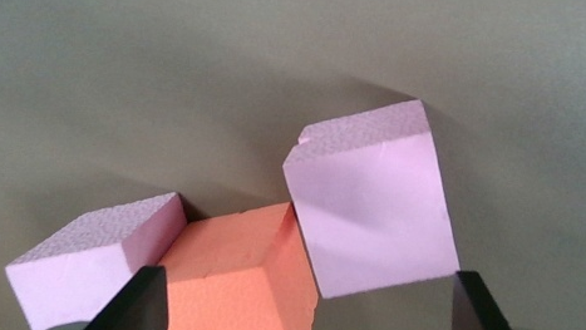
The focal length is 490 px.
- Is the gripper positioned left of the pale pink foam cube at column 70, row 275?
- no
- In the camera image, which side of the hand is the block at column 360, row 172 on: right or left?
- right
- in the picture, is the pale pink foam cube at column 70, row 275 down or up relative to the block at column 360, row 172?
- down
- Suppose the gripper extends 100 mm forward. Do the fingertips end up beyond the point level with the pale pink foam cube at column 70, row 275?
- yes
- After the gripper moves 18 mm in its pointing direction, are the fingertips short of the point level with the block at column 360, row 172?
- yes
